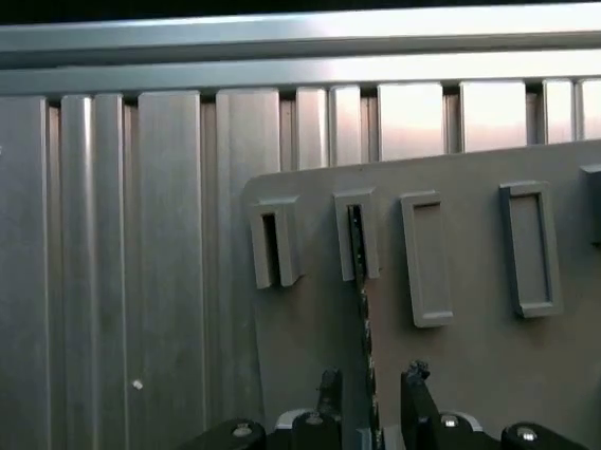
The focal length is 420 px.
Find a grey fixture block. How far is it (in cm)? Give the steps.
Location: (532, 260)
Opposite edges: (524, 182), (538, 316)
Span in the image = sqrt((538 - 524)**2 + (316 - 182)**2) = 135 px
Physical span ~ 5.9 cm
Depth = focal length * physical span / span in the image = 420 * 5.9 / 135 = 18.4 cm
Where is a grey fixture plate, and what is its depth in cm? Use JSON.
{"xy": [506, 368], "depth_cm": 19.5}
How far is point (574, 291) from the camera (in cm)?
19.3
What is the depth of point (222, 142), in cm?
20.4
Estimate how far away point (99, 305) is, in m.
0.207
